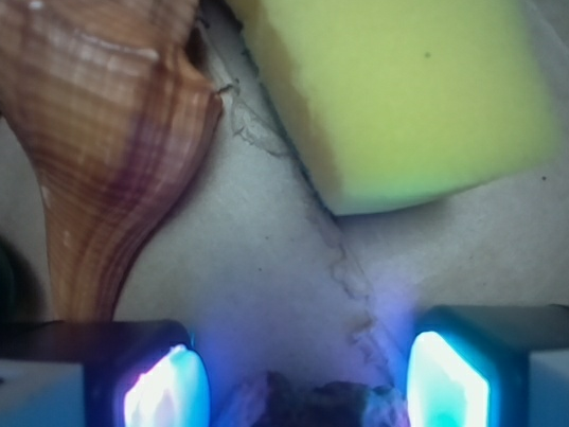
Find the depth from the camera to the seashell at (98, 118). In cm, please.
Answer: around 4.3 cm
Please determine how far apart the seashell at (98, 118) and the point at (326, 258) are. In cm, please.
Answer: around 4.3 cm
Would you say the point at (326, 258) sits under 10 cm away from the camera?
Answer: yes
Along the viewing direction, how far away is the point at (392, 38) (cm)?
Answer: around 4.0 cm
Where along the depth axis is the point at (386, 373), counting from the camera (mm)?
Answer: around 63 mm
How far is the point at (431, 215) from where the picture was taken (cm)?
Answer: around 6.5 cm
